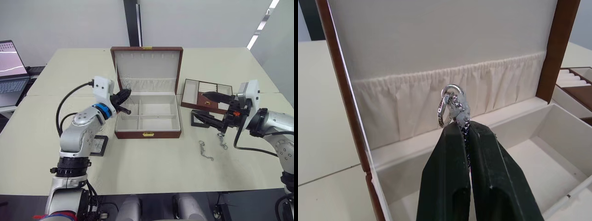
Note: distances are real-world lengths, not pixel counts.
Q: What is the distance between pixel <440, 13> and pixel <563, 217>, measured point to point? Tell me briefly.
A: Approximately 20.5 centimeters.
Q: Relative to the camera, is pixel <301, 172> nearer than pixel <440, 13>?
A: no
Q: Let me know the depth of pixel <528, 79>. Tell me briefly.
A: About 22.5 centimeters.
